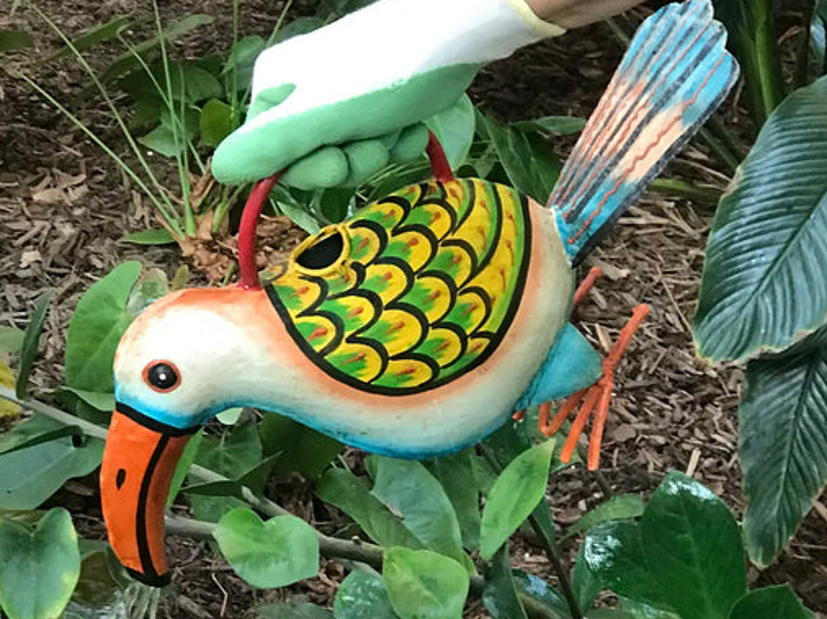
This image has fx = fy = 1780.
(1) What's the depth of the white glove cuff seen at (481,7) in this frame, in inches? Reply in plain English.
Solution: Relative to the camera, the white glove cuff seen at (481,7) sits at a depth of 34.3 inches.
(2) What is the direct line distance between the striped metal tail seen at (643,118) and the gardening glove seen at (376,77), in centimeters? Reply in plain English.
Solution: Straight-line distance, the striped metal tail seen at (643,118) to the gardening glove seen at (376,77): 16.9 centimeters.
